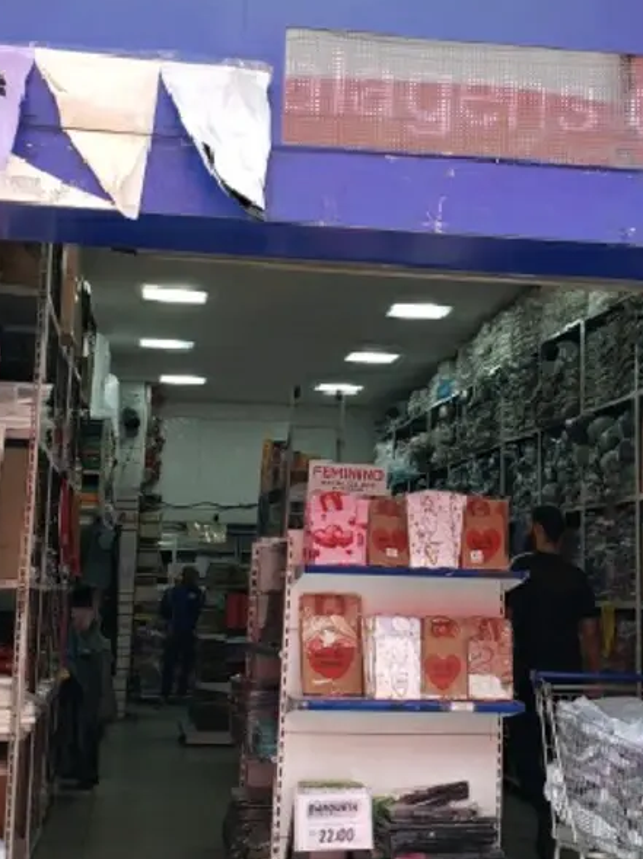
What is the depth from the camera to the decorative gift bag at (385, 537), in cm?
520.2
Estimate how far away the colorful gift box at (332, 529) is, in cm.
478.4
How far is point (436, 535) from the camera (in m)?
5.194
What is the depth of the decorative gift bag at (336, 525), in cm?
478.4
